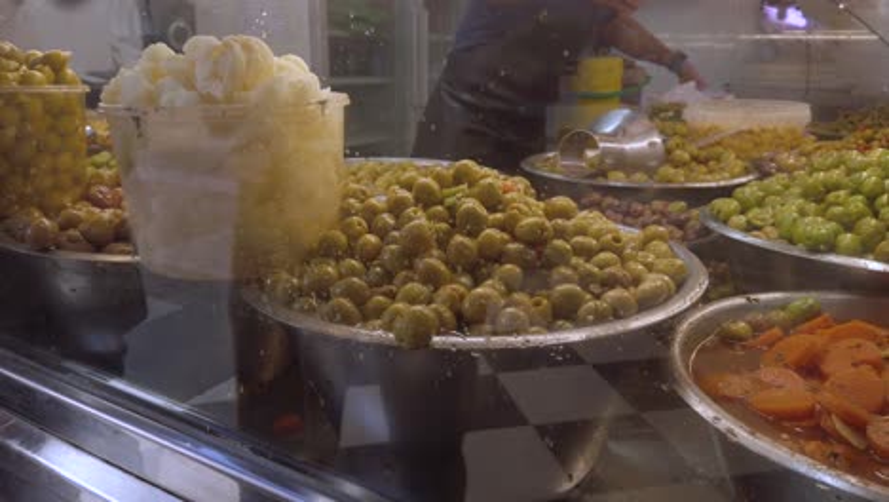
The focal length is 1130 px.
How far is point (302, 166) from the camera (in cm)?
85.6
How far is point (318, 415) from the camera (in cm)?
81.4
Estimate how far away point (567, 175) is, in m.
1.230
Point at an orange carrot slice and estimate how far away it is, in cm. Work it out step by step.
Position in the image: (783, 404)
Endpoints: (747, 400), (813, 405)
Size in pixels = √((813 - 747)² + (405 - 400)²) = 66 px
Physical size ≈ 4.5 cm
Distance = focal length · physical size / size in pixels = 1130 · 4.5 / 66 = 77.0 cm
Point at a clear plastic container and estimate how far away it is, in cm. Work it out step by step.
Position in the image: (228, 185)
Endpoints: (128, 194), (342, 173)
Size in pixels = √((342 - 128)² + (194 - 173)²) = 215 px
Physical size ≈ 16.1 cm
Distance = focal length · physical size / size in pixels = 1130 · 16.1 / 215 = 84.6 cm
